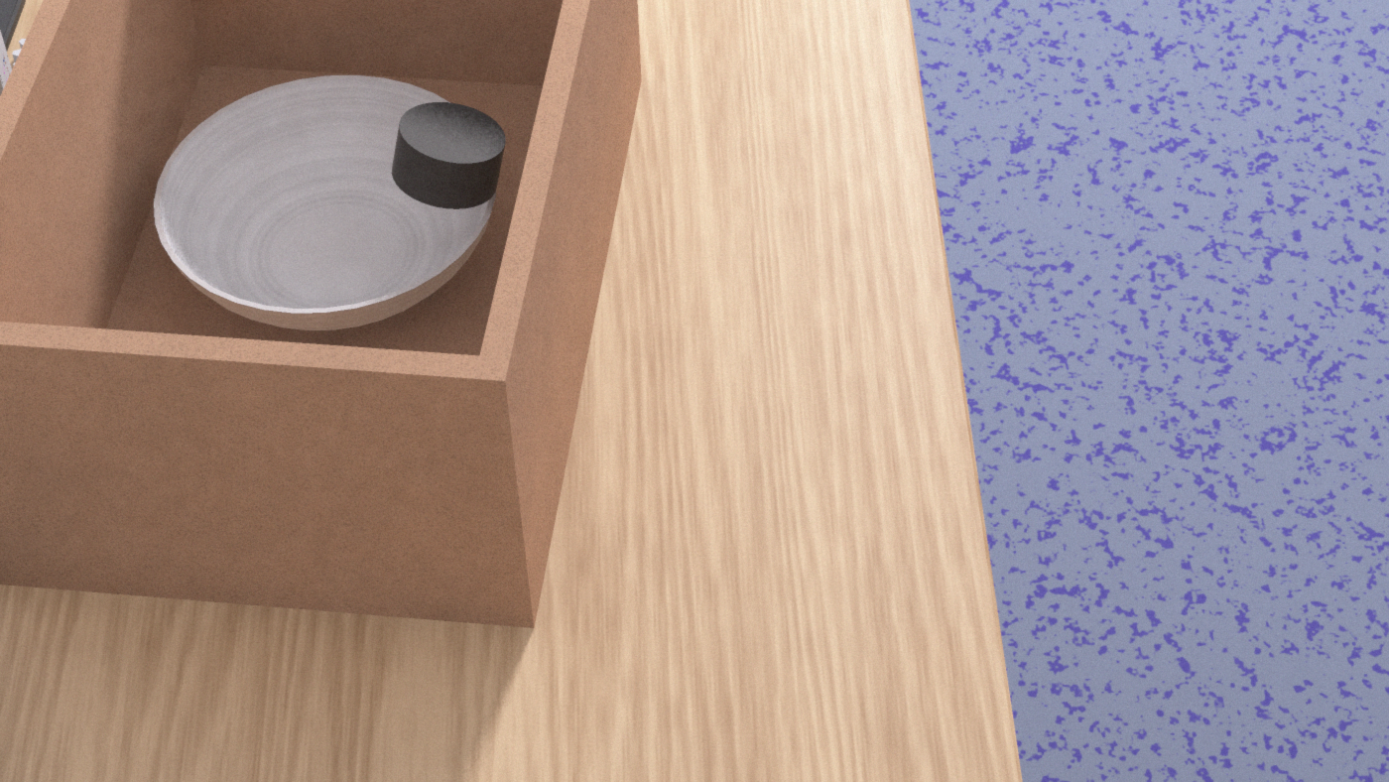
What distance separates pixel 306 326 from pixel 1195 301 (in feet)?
3.900

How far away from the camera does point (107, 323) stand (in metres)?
1.285

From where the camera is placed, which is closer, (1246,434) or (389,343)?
(389,343)

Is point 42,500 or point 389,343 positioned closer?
point 42,500

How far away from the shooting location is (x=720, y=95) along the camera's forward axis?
1.396 m

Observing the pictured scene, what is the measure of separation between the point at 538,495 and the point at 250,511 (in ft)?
0.422

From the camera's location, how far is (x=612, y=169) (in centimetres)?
131.2

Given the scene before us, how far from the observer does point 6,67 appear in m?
1.358

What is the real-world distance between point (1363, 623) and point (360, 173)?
1.014 metres

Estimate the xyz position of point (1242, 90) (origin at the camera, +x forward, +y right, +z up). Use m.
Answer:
(2.423, 0.528, 0.289)

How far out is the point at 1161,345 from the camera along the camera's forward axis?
2.204 m

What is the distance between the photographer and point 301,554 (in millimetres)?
1134

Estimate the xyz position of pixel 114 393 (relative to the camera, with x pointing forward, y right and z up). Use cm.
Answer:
(106.4, -24.5, -0.1)

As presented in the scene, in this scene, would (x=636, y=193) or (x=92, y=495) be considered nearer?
(x=92, y=495)

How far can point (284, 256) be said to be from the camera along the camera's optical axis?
1310mm

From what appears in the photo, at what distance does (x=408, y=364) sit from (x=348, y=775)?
195 millimetres

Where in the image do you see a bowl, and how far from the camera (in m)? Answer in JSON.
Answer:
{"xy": [309, 207], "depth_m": 1.333}

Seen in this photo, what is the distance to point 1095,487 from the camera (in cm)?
209.9
